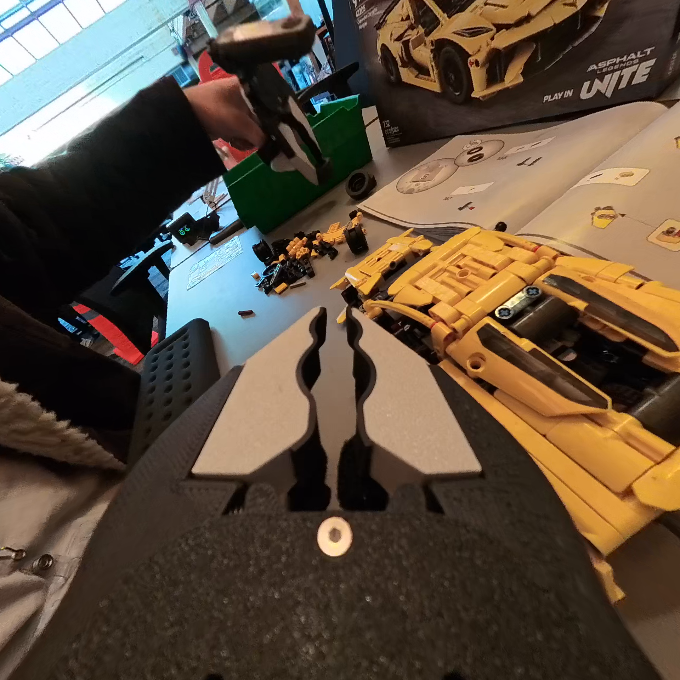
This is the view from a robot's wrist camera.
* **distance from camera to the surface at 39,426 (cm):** 23.7
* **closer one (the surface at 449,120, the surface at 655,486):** surface at 655,486
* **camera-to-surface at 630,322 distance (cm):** 10.9
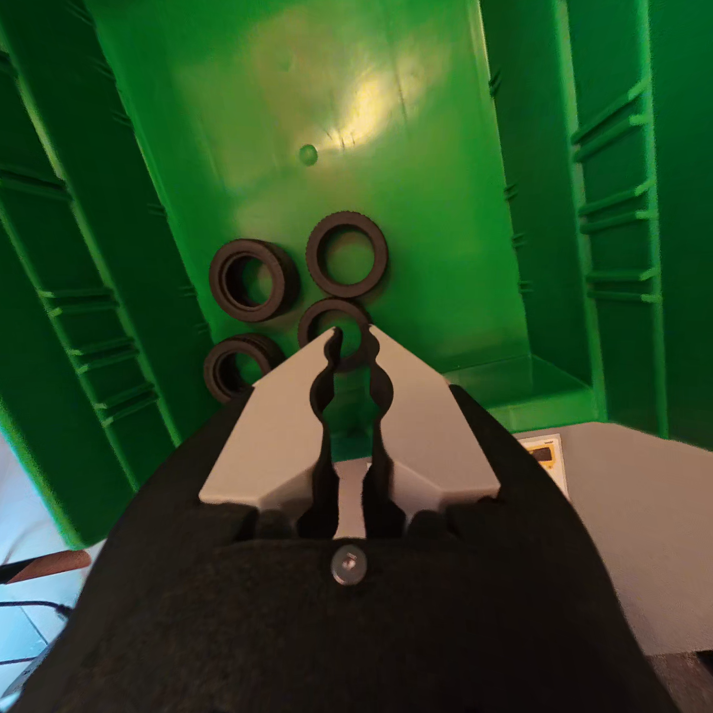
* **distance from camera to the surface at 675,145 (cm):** 7.0
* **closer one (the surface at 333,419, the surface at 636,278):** surface at 636,278
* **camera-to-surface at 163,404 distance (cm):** 15.0
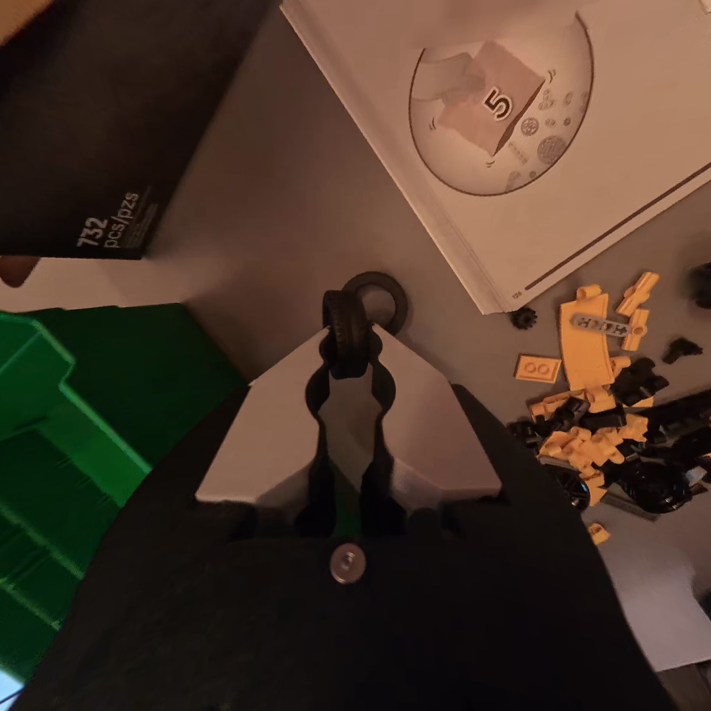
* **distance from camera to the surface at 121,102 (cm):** 12.2
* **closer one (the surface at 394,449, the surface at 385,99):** surface at 394,449
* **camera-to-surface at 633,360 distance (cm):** 18.2
